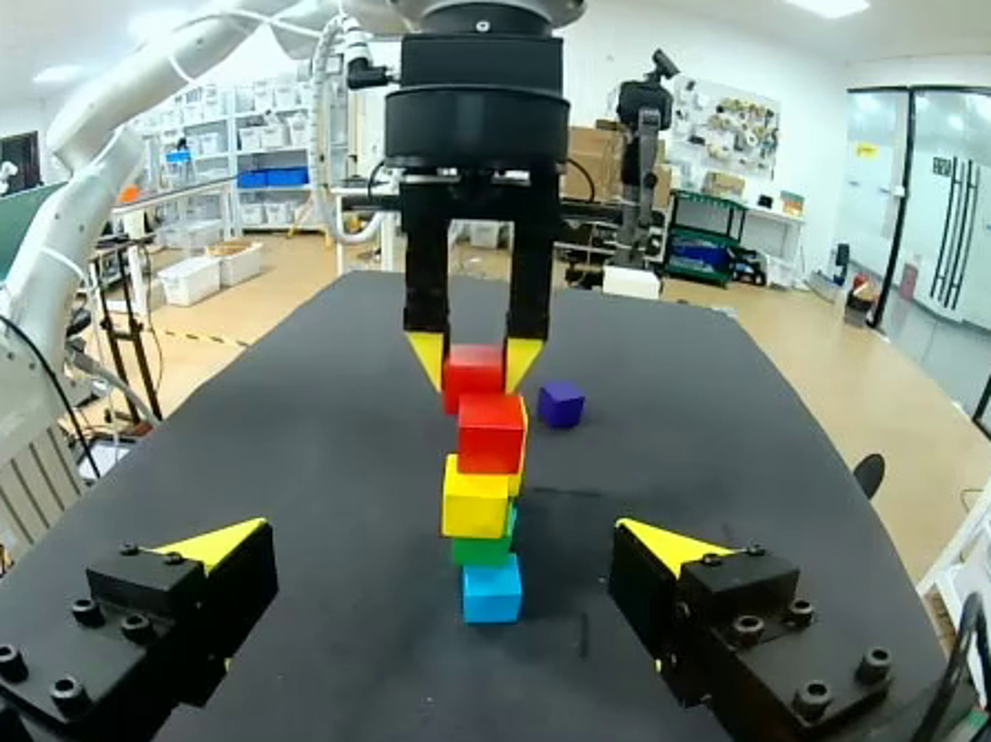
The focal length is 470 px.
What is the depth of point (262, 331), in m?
2.459
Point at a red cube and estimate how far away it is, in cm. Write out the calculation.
Position in the image: (493, 417)
Edges: (490, 472), (494, 394)
Apparent size = √((494 − 490)² + (472 − 394)²) = 78 px
Real size ≈ 3.8 cm
Distance = focal length × real size ÷ apparent size = 470 × 3.8 ÷ 78 = 22.9 cm
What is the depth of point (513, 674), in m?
0.205
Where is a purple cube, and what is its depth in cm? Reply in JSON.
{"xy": [562, 399], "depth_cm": 40.2}
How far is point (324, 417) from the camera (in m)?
0.410
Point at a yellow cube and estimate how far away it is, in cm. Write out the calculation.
Position in the image: (473, 499)
Edges: (444, 495), (508, 503)
Apparent size = √((508 − 444)² + (503 − 495)²) = 64 px
Real size ≈ 3.0 cm
Distance = focal length × real size ÷ apparent size = 470 × 3.0 ÷ 64 = 22.0 cm
